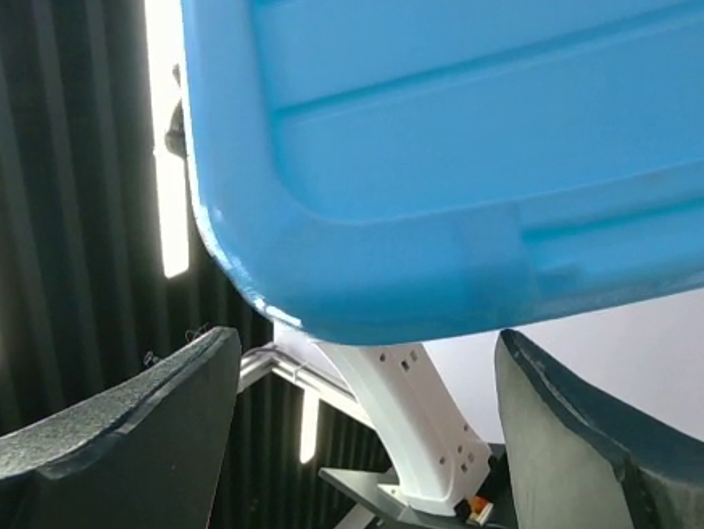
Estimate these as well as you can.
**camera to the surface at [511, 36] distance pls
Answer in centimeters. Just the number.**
14.0

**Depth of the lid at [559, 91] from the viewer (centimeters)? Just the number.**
13.2

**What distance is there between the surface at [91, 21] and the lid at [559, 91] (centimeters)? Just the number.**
228.9

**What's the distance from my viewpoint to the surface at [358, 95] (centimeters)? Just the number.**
14.4

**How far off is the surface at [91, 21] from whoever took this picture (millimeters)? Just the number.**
2097

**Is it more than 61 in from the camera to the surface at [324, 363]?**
no

